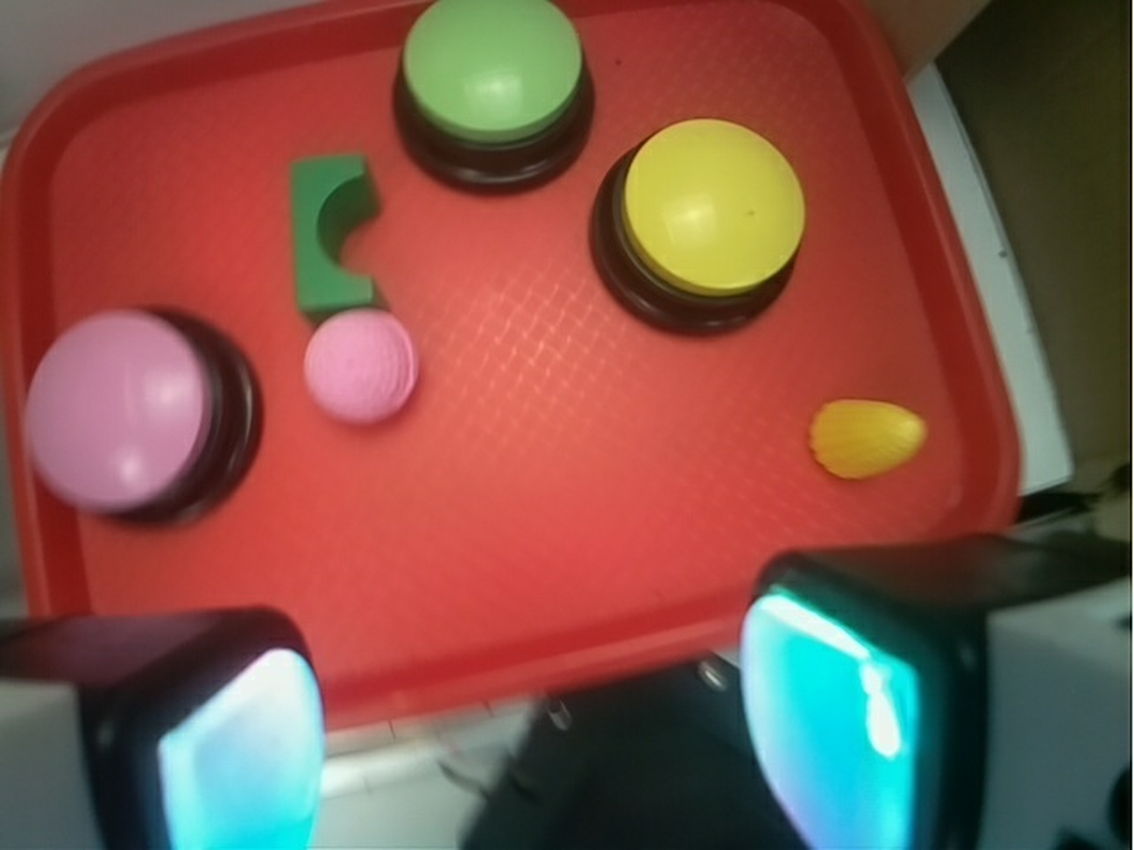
**Someone sharing the camera's viewpoint is told to glance toward the large pink button at (123,411). With 12 o'clock straight ahead, should they glance nearer 3 o'clock or 9 o'clock?**
9 o'clock

**To line the large pink button at (123,411) up vertically with the green button at (491,87) in the picture, must the large pink button at (123,411) slide to the right?**
yes

**Of the left or right border of the picture, which does the green block at (332,229) sit nearer to?**
left

